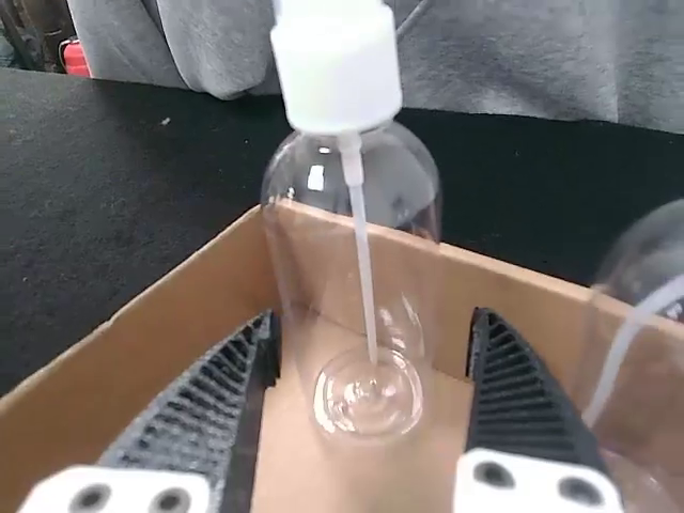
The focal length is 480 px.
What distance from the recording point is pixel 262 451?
160 mm

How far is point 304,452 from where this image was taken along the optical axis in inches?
6.24

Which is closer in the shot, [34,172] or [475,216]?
[475,216]

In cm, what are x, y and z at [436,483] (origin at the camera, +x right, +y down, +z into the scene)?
(3.0, 7.0, 14.7)

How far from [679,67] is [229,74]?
0.275 m

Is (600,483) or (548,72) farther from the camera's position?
(548,72)

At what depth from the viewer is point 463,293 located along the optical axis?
0.139 meters

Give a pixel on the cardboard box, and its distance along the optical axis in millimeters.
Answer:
(161, 332), 147 millimeters

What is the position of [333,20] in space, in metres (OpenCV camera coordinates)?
(0.000, -0.036, 0.076)

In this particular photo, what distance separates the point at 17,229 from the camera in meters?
0.260

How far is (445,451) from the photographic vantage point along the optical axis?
15.4 centimetres

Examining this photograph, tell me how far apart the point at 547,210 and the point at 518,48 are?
10.5cm

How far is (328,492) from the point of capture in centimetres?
14.8

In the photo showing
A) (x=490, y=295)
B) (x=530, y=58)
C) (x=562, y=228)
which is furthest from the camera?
(x=530, y=58)

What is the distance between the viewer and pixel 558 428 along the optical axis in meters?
0.086

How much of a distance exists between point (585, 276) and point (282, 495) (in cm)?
14.4

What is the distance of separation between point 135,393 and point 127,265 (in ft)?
0.337

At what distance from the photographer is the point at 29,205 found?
0.277 metres
